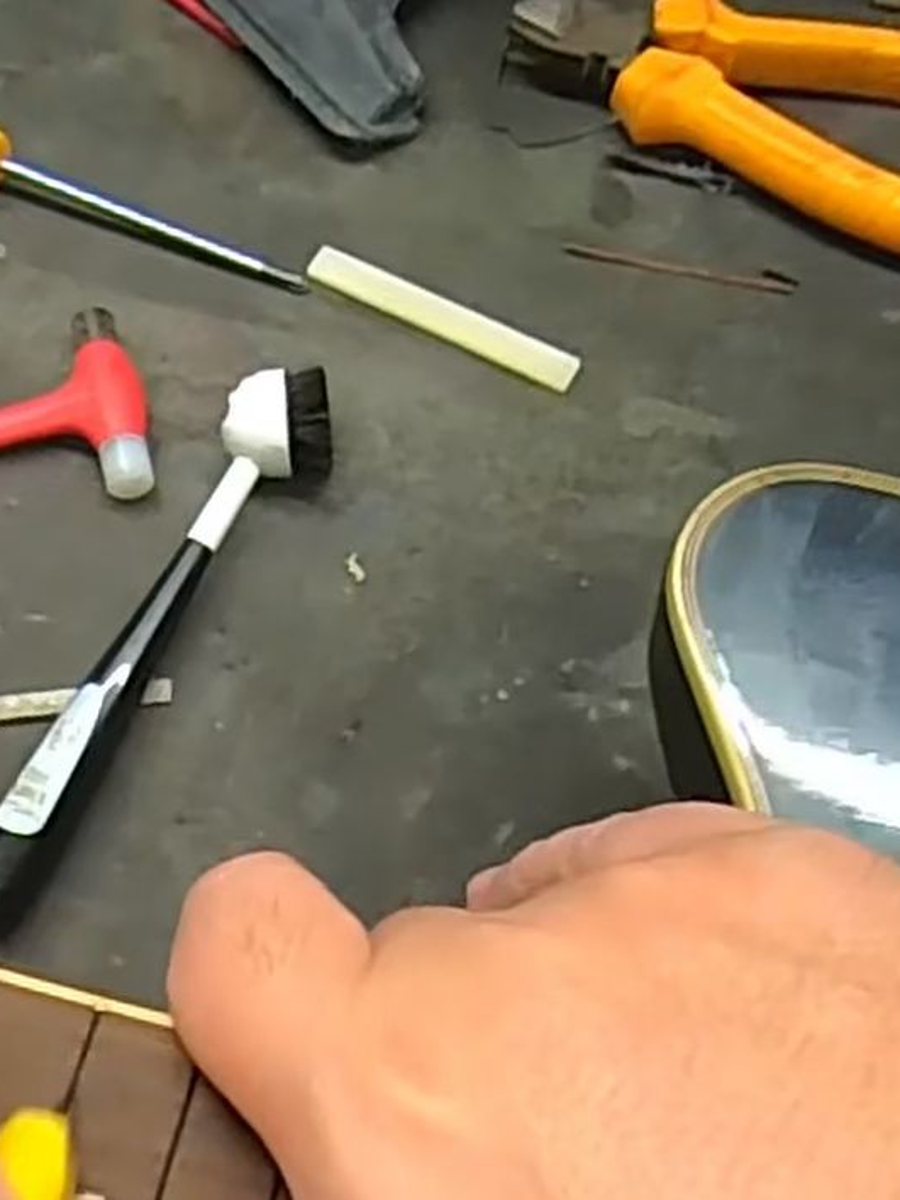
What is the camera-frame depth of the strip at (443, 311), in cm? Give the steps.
Edge pixels: (312, 260), (575, 378)
Real span across the line of sight ~ 7.9 cm
Apparent span = sqrt((575 - 312)**2 + (378 - 260)**2) = 288 px
Focal length ~ 1340 px
Distance from the camera = focal length * real span / apparent span = 1340 * 7.9 / 288 = 36.8 cm
